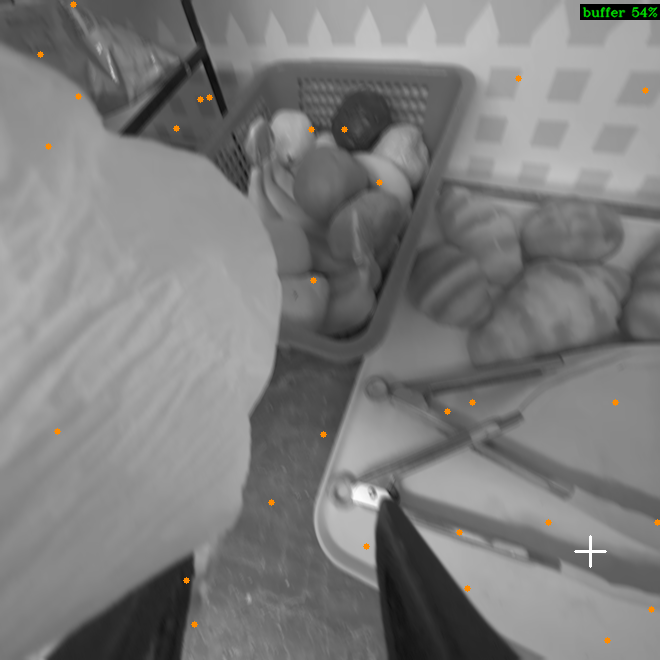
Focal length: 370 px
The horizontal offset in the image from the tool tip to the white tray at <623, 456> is 25.8 cm to the right.
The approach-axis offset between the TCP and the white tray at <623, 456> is 13.9 cm.
